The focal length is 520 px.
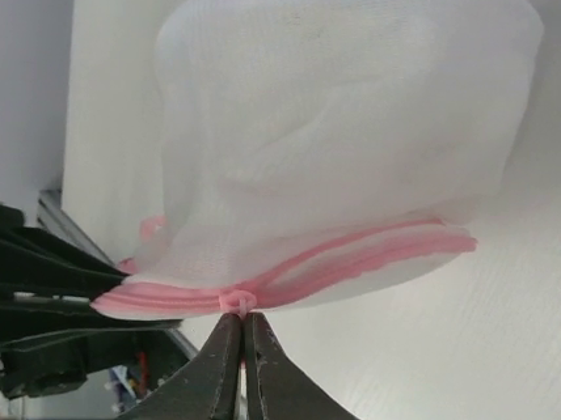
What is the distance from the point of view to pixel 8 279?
16.3cm

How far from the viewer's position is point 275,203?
0.172 m

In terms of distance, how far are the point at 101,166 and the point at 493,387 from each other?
0.468 meters

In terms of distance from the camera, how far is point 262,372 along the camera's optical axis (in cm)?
9.6

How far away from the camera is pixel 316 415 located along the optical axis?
7.7 centimetres

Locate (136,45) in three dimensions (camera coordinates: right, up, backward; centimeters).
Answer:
(-13.8, 15.8, -49.9)

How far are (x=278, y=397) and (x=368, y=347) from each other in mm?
252

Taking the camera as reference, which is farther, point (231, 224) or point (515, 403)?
point (515, 403)

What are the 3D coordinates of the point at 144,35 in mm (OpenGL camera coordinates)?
(-127, 162, -488)

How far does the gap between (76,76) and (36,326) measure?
1.672ft

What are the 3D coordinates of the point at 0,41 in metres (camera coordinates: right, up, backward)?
(-0.347, 0.209, -0.633)

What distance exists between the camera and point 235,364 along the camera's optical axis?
4.08 inches

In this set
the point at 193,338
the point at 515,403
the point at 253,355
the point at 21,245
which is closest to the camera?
the point at 253,355

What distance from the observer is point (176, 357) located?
0.486 m

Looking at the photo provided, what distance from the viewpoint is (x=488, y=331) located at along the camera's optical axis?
0.875 feet

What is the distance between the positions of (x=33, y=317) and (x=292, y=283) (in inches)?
3.48

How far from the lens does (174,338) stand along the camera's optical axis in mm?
487

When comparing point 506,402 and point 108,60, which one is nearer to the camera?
point 506,402

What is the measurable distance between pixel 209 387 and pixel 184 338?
416 mm

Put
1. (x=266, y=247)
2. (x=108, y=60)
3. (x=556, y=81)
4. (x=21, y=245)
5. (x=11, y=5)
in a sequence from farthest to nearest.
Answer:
(x=11, y=5), (x=108, y=60), (x=556, y=81), (x=21, y=245), (x=266, y=247)

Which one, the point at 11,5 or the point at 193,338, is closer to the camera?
the point at 193,338

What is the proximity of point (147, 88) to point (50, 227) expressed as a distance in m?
0.324

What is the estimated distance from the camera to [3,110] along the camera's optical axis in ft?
2.180
